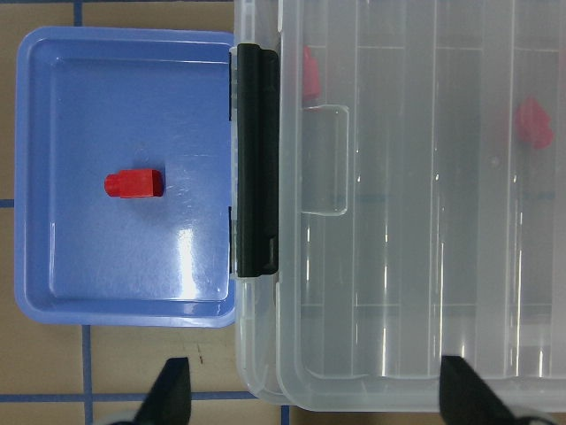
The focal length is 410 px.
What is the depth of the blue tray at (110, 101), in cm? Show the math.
True span ~ 33.5 cm
Edges: (124, 29), (124, 324)
Span in the image = 324 - 29 = 295 px
Depth = focal length * true span / span in the image = 410 * 33.5 / 295 = 46.6 cm
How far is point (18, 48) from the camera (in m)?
0.478
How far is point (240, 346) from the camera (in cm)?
32.1
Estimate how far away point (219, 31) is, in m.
0.478
